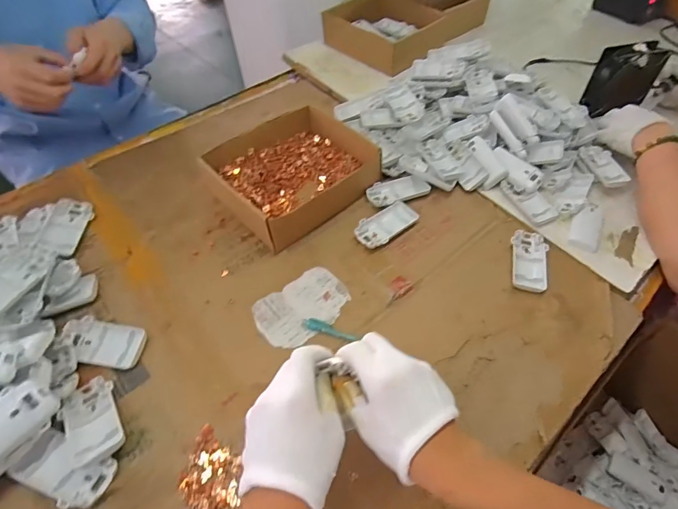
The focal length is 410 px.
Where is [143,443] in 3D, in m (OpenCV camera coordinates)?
(-0.198, 0.194, 0.443)

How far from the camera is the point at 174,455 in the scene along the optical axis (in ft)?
1.422

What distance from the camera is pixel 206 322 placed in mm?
519

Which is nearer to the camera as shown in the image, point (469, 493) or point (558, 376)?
point (469, 493)

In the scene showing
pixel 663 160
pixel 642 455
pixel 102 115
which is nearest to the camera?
pixel 663 160

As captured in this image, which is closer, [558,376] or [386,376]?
[386,376]

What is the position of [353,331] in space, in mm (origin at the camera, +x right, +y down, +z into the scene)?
(19, 94, 501)

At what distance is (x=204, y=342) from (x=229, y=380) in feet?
0.190

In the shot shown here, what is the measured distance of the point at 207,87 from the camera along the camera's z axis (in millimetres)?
2310

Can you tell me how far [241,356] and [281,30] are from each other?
0.958m

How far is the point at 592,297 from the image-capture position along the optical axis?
512 mm

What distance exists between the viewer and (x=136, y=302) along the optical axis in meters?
0.537

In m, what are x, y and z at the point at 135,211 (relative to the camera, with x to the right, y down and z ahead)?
(-0.296, -0.063, 0.636)

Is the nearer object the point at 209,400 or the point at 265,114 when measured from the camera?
the point at 209,400

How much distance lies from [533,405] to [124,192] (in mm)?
640

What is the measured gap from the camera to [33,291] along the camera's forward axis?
1.701 ft

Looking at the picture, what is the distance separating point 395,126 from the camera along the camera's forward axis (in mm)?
693

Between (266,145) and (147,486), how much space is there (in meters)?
0.490

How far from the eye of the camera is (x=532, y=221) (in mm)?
583

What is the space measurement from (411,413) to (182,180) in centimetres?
52.2

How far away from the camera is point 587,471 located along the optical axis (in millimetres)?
658

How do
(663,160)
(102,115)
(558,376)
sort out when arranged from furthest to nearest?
(102,115) > (663,160) > (558,376)

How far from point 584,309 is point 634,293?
3.51 inches
